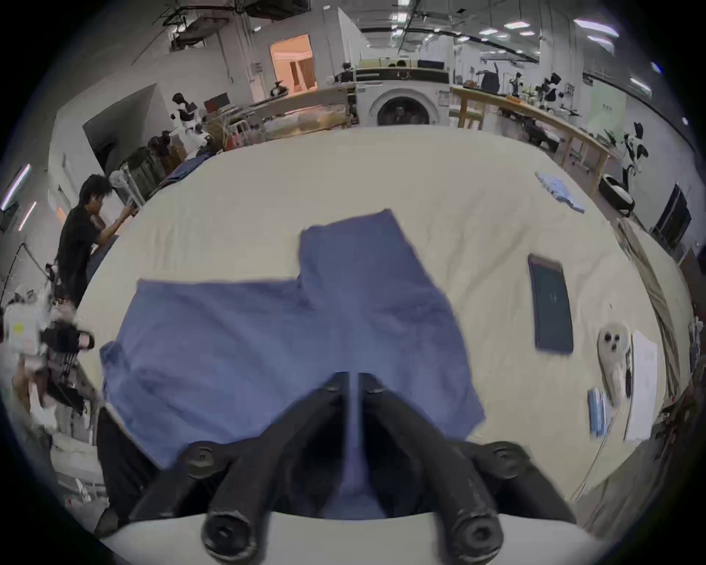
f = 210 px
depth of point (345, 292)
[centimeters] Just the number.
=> 26.3
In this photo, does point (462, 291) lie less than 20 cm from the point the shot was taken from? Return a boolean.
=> False
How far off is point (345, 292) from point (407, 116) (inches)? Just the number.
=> 55.4
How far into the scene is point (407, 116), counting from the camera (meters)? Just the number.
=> 1.056
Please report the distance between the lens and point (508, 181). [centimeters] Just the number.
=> 40.7
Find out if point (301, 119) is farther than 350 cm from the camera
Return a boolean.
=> False
